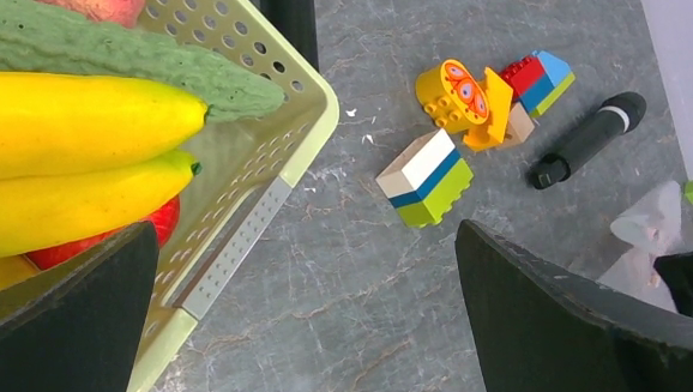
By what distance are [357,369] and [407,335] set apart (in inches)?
2.02

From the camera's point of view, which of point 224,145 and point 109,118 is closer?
point 109,118

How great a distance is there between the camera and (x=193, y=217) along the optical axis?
1.001 feet

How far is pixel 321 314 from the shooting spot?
355mm

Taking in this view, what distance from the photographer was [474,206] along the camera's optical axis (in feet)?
1.544

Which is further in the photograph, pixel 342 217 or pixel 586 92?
pixel 586 92

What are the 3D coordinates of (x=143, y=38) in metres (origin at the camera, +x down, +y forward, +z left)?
(-0.071, 0.225, 0.092)

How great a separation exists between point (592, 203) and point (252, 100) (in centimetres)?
46.9

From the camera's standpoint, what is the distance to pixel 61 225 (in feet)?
0.596

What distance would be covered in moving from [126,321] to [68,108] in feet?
0.266

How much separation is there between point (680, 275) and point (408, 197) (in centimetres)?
23.8

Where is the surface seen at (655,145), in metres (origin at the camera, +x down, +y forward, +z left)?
(-0.069, 0.722, -0.416)

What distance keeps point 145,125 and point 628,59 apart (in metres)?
0.744

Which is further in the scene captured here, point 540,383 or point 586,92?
point 586,92

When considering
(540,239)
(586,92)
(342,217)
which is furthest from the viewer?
(586,92)

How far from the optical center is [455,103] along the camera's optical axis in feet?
1.432

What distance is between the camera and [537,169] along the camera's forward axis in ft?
1.701

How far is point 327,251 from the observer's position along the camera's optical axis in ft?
1.208

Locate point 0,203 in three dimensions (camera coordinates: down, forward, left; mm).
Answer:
(3, 169, 118)

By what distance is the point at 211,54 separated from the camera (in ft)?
0.794

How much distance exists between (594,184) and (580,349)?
575 millimetres

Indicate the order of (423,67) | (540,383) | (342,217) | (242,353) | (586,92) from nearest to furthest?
1. (540,383)
2. (242,353)
3. (342,217)
4. (423,67)
5. (586,92)

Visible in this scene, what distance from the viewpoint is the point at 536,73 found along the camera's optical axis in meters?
0.520
